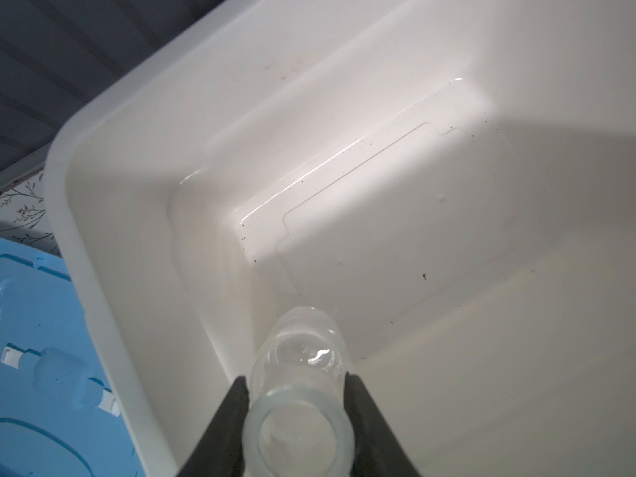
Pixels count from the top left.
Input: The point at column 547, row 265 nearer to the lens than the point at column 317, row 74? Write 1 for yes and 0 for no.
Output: 0
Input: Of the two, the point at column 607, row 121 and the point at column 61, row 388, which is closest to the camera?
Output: The point at column 607, row 121
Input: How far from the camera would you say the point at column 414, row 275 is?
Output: Approximately 0.269 meters
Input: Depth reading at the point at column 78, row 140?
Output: Approximately 0.117 meters
